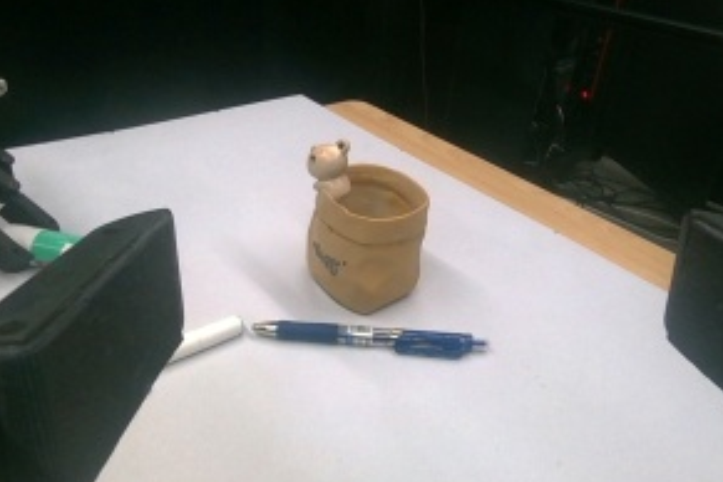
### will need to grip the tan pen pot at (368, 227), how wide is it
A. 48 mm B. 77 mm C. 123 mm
B.

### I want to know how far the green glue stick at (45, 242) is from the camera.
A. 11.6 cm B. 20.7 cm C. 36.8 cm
C.

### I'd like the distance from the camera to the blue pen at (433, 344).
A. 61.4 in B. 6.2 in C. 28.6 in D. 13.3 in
D.

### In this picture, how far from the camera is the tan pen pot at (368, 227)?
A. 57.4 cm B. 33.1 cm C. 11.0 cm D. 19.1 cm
B.

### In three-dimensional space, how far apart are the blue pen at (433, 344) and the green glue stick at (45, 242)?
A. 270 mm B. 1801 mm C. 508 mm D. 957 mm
A.

